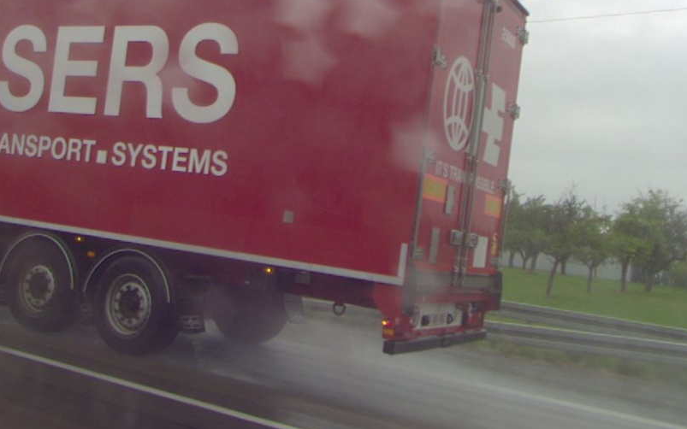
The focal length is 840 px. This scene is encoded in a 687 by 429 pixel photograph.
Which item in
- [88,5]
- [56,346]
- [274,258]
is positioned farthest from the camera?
[88,5]

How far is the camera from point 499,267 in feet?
22.2

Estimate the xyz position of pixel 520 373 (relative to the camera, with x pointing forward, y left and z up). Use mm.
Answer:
(6635, -1363, -1190)

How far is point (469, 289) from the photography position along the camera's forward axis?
6.79m

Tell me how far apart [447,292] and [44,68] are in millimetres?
5160

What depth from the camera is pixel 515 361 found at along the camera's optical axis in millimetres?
6740

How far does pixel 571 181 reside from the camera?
28.4 feet

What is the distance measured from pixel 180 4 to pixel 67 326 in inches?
136

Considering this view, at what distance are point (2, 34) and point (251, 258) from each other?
4260 millimetres

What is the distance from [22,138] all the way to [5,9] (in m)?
1.50

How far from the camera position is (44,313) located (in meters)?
8.80

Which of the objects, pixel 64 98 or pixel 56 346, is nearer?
pixel 56 346

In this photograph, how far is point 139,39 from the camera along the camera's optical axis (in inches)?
336

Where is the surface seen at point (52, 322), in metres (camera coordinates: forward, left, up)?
(8.42, 2.97, -1.06)

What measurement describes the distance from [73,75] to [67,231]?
1.61m

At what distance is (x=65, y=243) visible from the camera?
8807mm

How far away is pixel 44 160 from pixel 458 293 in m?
4.83

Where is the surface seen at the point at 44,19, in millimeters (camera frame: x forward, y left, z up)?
(9103, 3292, 2064)

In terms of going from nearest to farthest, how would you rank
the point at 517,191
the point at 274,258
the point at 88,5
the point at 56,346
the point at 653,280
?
the point at 517,191
the point at 274,258
the point at 56,346
the point at 88,5
the point at 653,280

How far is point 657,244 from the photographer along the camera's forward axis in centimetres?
5573

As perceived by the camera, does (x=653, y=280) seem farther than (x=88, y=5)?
Yes

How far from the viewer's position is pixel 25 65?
30.1ft
